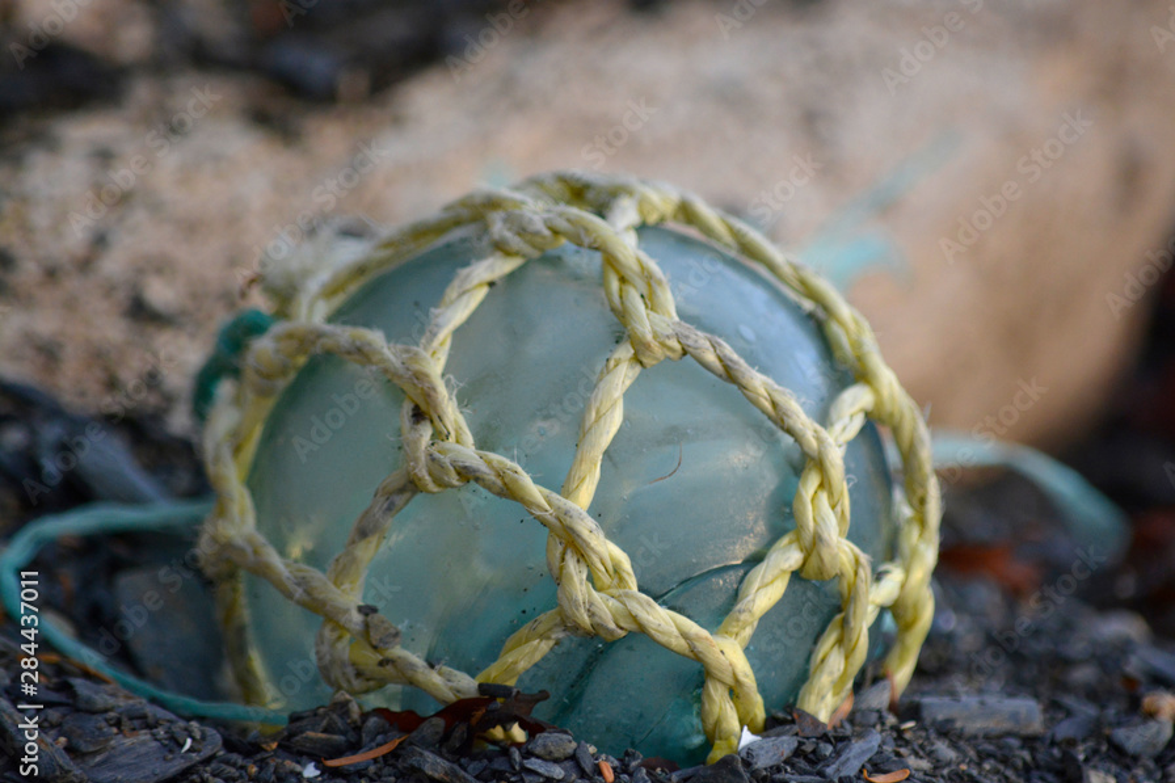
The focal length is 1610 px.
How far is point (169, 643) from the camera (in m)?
0.25
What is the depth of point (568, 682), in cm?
21.1
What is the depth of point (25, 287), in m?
0.33
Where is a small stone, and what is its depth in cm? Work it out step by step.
Position in the image: (982, 715)
Endpoints: (916, 710), (1041, 719)
Size in the image = √((1041 − 916)² + (719 − 710)²) = 125 px
Actual size ≈ 1.9 cm
Depth = focal length × actual size ÷ size in the image = 1610 × 1.9 ÷ 125 = 24.5 cm
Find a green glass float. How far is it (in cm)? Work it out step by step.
Position in the image: (567, 474)
Endpoints: (210, 453), (934, 495)
Size in the image = √((934 − 210)² + (495 − 453)²) = 725 px
Actual size ≈ 9.6 cm
Depth = focal length × actual size ÷ size in the image = 1610 × 9.6 ÷ 725 = 21.3 cm
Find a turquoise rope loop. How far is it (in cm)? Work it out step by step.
Position in the image: (227, 356)
Endpoints: (192, 411), (257, 310)
Size in the image = √((257 − 192)² + (411 − 310)²) = 120 px
Actual size ≈ 1.8 cm
Depth = focal length × actual size ÷ size in the image = 1610 × 1.8 ÷ 120 = 24.1 cm
